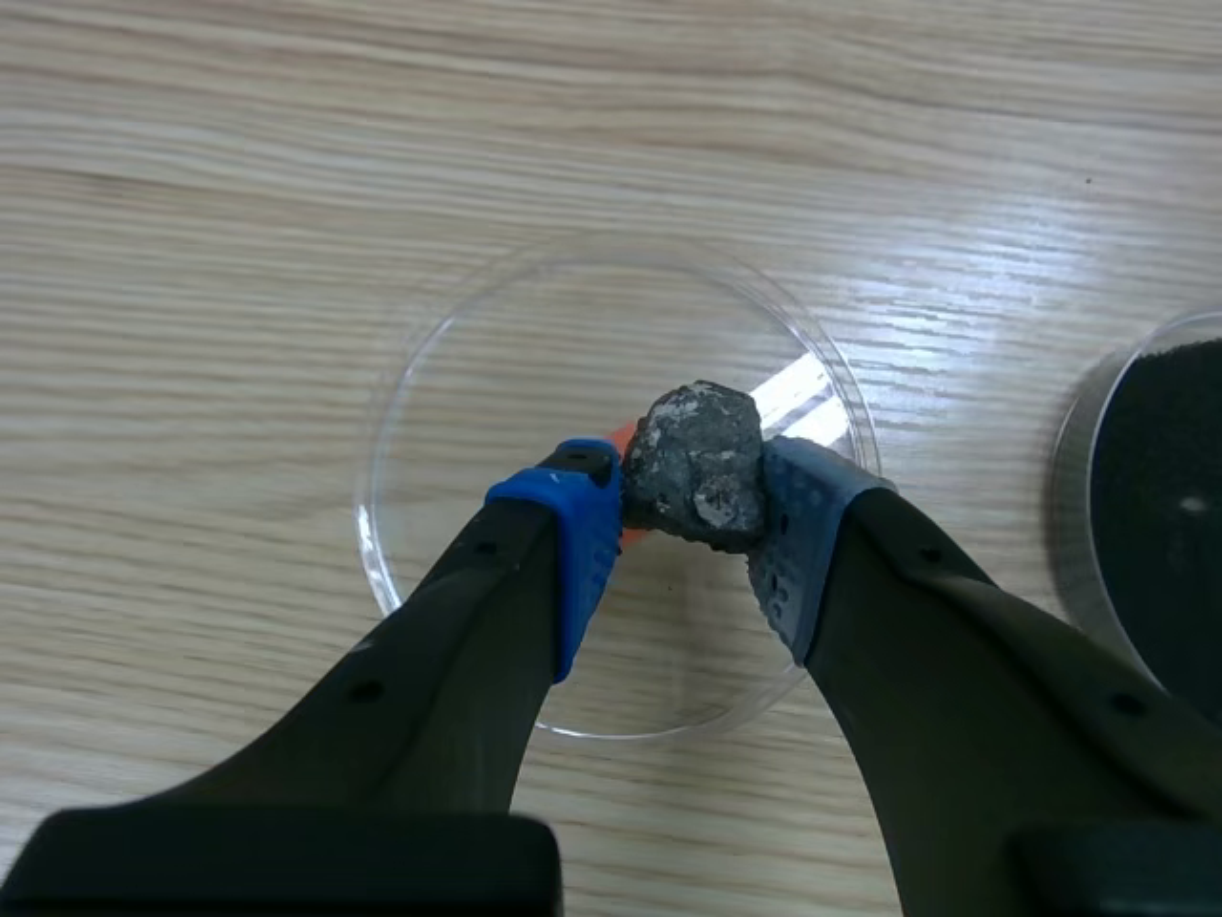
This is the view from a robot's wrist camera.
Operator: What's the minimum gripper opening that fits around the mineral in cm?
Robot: 2.5 cm.
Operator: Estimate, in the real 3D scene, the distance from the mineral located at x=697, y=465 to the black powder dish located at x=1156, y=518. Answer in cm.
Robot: 8.6 cm.
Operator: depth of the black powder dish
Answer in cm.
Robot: 13.7 cm.
